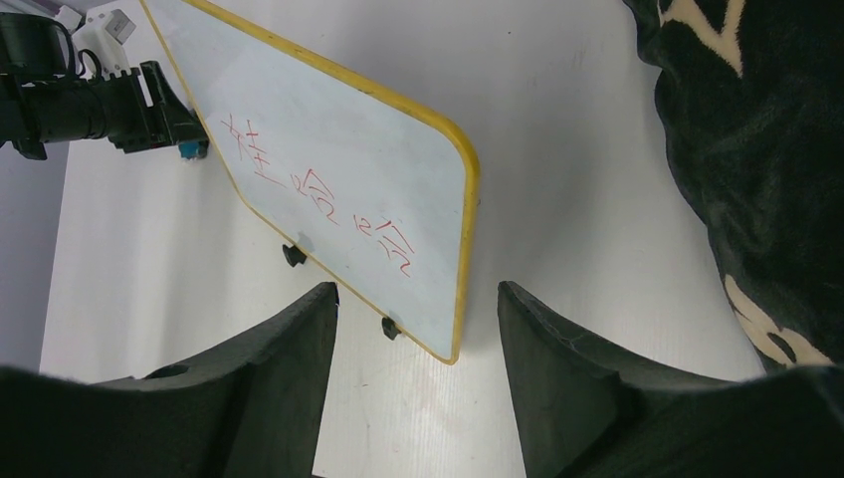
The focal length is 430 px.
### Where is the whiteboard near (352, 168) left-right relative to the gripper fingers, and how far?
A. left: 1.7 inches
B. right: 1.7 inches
A

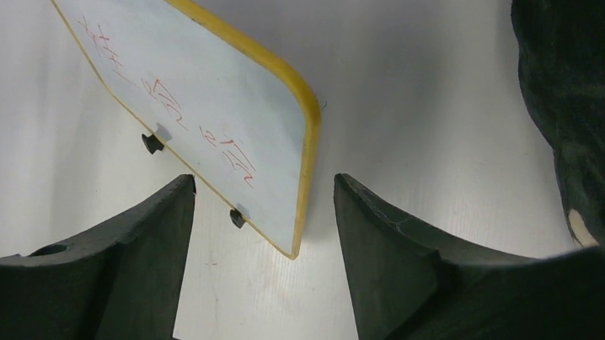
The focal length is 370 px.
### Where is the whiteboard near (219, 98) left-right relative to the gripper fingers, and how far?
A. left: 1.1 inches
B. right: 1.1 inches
A

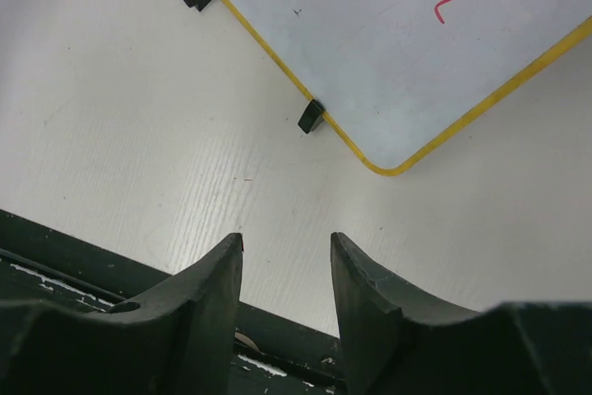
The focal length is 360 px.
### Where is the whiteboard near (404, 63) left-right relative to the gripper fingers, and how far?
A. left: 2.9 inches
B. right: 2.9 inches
B

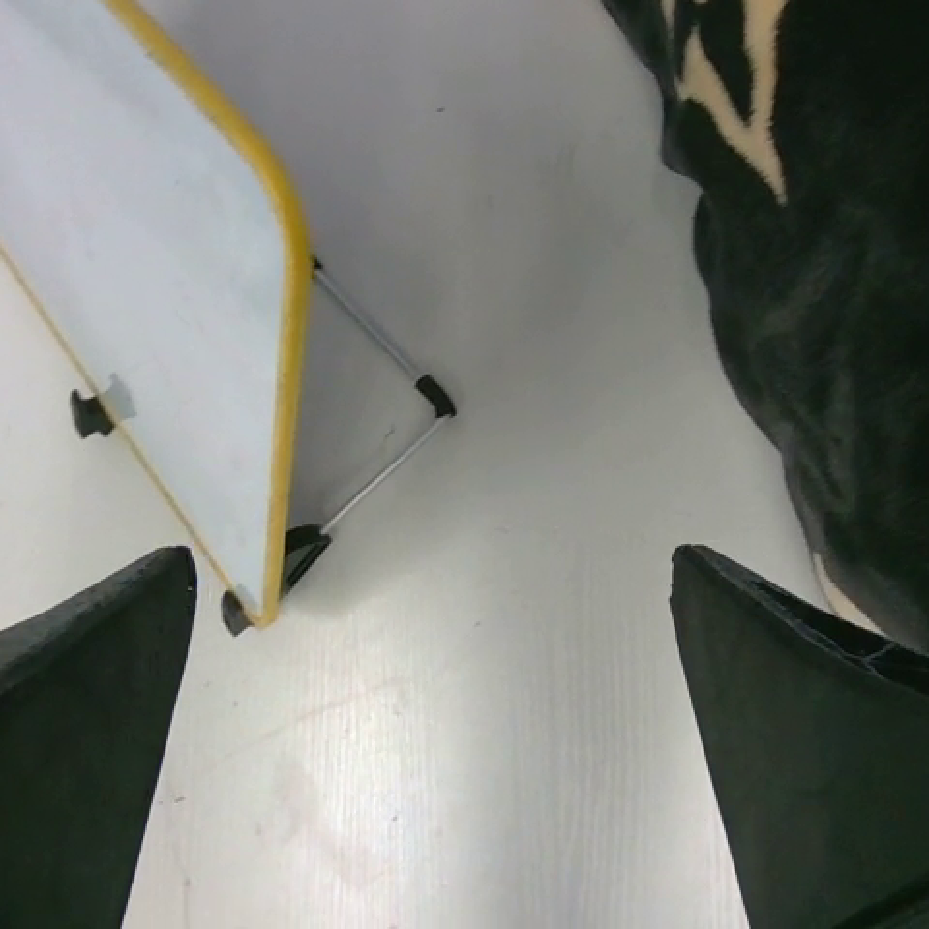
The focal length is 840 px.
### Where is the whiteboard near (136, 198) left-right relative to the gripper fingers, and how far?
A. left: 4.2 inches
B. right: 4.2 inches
A

